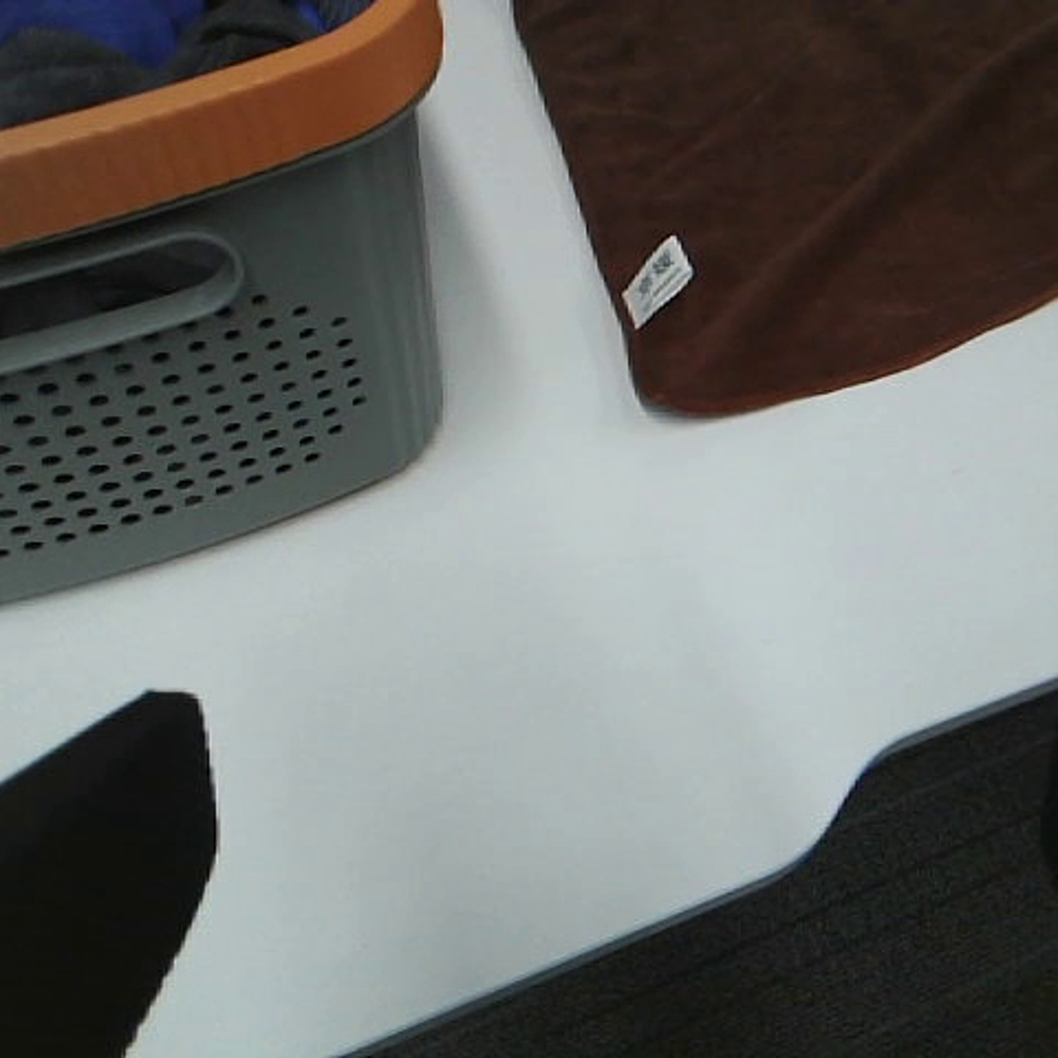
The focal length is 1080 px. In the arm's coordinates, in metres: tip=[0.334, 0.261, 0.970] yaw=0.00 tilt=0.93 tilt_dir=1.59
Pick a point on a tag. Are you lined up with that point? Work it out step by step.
Tag: pixel (657, 278)
Going straight down, the gripper lands at: (621, 1023)
Gap right in the picture ≈ 0.013 m
Gap up in the picture ≈ 0.282 m
Picture right, in the arm's axes = (cos(yaw), sin(yaw)) = (cos(0.00), sin(0.00)) = (1.000, 0.000)
Picture up, in the arm's axes = (-sin(yaw), cos(yaw)) = (0.000, 1.000)
Move = gap right × picture right + gap up × picture up = 0.013 × (1.000, 0.000) + 0.282 × (0.000, 1.000) = (0.013, 0.282) m
Target = tip + move = (0.334, 0.261) + (0.013, 0.282) = (0.347, 0.543) m
Length of the move = √(0.013² + 0.282²) = 0.282 m
Lined up (within 0.02 m)? 0.282 ≥ 0.02, so no
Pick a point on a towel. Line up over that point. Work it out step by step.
Towel: pixel (878, 177)
Going straight down, the gripper lands at: (621, 1023)
Gap right in the picture ≈ 0.118 m
Gap up in the picture ≈ 0.359 m
Picture right, in the arm's axes = (cos(yaw), sin(yaw)) = (cos(0.00), sin(0.00)) = (1.000, 0.000)
Picture up, in the arm's axes = (-sin(yaw), cos(yaw)) = (0.000, 1.000)
Move = gap right × picture right + gap up × picture up = 0.118 × (1.000, 0.000) + 0.359 × (0.000, 1.000) = (0.118, 0.359) m
Target = tip + move = (0.334, 0.261) + (0.118, 0.359) = (0.452, 0.620) m
Length of the move = √(0.118² + 0.359²) = 0.378 m
Already lined up (within 0.02 m)? 0.378 ≥ 0.02, so no
